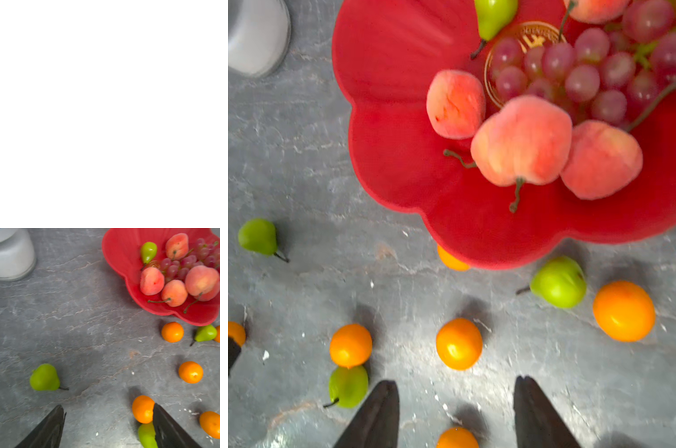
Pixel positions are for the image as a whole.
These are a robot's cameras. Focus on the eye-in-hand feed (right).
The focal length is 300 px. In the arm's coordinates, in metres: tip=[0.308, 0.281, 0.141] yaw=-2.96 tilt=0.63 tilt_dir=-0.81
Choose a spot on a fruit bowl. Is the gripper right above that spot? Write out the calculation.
Fruit bowl: pixel (389, 166)
Spot straight below the gripper: (517, 305)
Error right in the image: about -0.081 m
Error up in the image: about 0.093 m
Image right, in the arm's axes = (cos(yaw), sin(yaw)) = (cos(-2.96), sin(-2.96)) = (-0.984, -0.181)
Image up, in the arm's axes = (-sin(yaw), cos(yaw)) = (0.181, -0.984)
Move = error right * image right + error up * image up = -0.081 * (-0.984, -0.181) + 0.093 * (0.181, -0.984) = (0.097, -0.077) m
New position = tip + move = (0.308, 0.281) + (0.097, -0.077) = (0.405, 0.204) m
Distance to move = sqrt(0.097^2 + (-0.077)^2) = 0.124 m
Lined up (within 0.02 m)? 0.124 >= 0.02, so no
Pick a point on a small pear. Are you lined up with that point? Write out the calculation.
Small pear: pixel (494, 1)
Spot straight below the gripper: (517, 305)
Error right in the image: about -0.008 m
Error up in the image: about 0.191 m
Image right, in the arm's axes = (cos(yaw), sin(yaw)) = (cos(-2.96), sin(-2.96)) = (-0.984, -0.181)
Image up, in the arm's axes = (-sin(yaw), cos(yaw)) = (0.181, -0.984)
Move = error right * image right + error up * image up = -0.008 * (-0.984, -0.181) + 0.191 * (0.181, -0.984) = (0.042, -0.186) m
New position = tip + move = (0.308, 0.281) + (0.042, -0.186) = (0.350, 0.095) m
Distance to move = sqrt(0.042^2 + (-0.186)^2) = 0.191 m
Lined up (within 0.02 m)? 0.191 >= 0.02, so no
